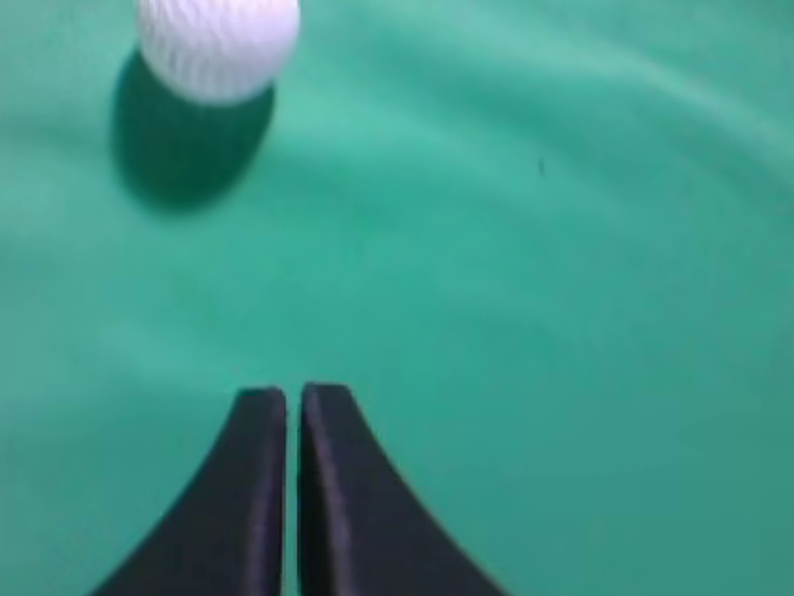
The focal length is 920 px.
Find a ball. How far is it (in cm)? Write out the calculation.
Pixel: (217, 14)
Opposite edges: (137, 14), (299, 14)
Size in pixels = 299 - 137 = 162 px
Physical size: about 3.7 cm
Depth = focal length * physical size / size in pixels = 920 * 3.7 / 162 = 21.0 cm
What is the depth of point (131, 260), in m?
0.231
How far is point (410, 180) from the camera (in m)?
0.240
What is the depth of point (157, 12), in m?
0.206
